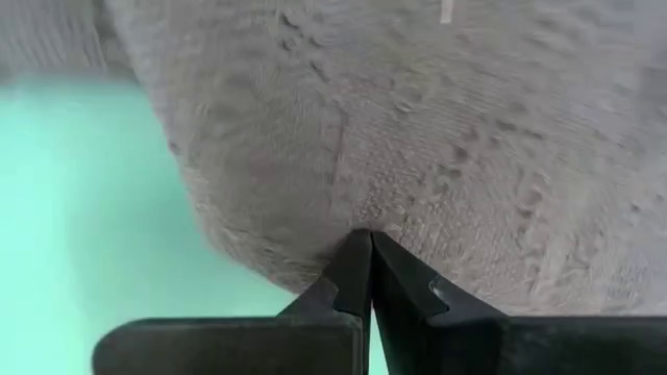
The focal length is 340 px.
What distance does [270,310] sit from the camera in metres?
0.11

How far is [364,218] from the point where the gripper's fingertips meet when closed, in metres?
0.01

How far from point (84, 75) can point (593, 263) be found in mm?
177

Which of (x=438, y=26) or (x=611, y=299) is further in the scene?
(x=611, y=299)

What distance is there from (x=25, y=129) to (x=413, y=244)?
0.12 m

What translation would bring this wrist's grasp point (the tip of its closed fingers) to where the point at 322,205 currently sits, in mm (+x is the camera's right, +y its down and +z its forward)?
(-14, -14, -4)

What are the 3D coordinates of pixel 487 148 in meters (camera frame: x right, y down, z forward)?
(0.049, -0.014, 0.108)

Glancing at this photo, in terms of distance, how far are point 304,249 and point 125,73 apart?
0.230 ft

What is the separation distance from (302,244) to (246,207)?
21mm

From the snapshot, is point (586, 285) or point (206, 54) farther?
point (586, 285)

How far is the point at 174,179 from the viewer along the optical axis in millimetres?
98

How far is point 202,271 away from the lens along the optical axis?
4.22 inches

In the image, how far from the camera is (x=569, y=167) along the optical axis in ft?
0.37

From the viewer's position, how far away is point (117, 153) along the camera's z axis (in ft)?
0.31

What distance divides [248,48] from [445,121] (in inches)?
2.42

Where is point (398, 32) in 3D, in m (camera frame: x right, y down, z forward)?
(0.018, -0.044, 0.095)

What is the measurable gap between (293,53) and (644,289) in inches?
6.24

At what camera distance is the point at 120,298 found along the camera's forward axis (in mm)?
105

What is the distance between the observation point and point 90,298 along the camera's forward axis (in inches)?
4.07

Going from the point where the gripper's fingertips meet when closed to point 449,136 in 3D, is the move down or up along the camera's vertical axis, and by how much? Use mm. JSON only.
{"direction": "up", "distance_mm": 36}

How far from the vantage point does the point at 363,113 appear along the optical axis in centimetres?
10.1

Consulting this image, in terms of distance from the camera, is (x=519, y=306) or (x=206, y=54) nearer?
(x=206, y=54)

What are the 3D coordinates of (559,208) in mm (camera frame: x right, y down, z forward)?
(78, 6, 118)

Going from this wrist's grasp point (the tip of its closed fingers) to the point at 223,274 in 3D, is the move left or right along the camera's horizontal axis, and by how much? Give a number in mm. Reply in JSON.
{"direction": "left", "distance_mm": 47}

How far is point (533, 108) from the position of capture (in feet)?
0.35
